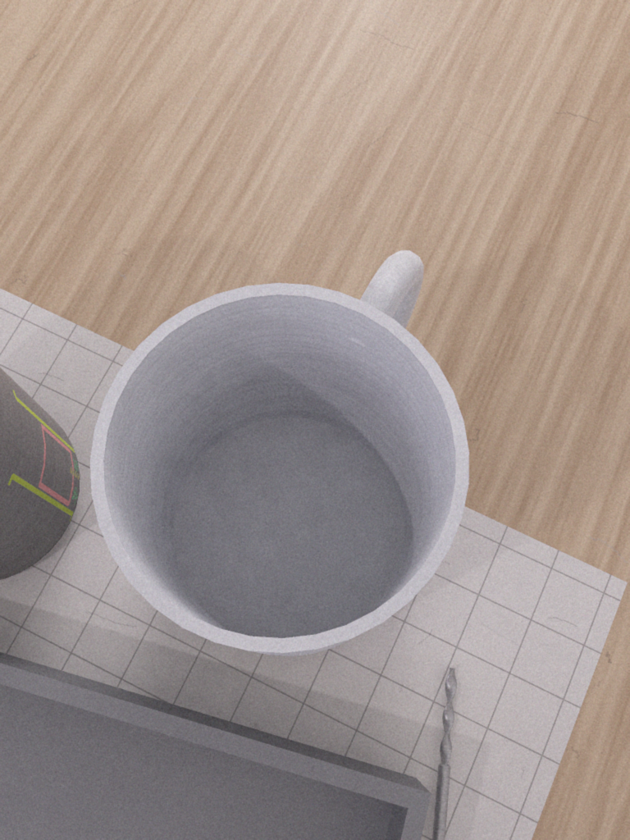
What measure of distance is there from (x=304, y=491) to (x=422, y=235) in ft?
0.366

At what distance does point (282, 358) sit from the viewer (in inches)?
9.61

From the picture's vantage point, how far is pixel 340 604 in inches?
11.20

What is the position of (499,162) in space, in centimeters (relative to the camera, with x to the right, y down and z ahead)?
(7.4, -10.3, 33.7)

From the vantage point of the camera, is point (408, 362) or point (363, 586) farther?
point (363, 586)

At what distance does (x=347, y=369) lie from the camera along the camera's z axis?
241 mm

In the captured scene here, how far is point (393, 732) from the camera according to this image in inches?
10.92

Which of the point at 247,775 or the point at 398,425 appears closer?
the point at 398,425

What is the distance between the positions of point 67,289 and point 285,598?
14.2cm

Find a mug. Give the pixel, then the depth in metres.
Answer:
(282, 463), 0.298 metres

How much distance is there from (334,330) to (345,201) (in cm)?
13.0

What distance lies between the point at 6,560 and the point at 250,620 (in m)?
0.081

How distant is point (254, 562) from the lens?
28.8cm

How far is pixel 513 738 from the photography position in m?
0.277

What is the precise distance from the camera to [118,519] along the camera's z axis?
0.639 feet

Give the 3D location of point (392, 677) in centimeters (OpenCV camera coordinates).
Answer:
(2.6, 8.6, 28.2)

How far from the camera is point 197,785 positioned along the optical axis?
269mm
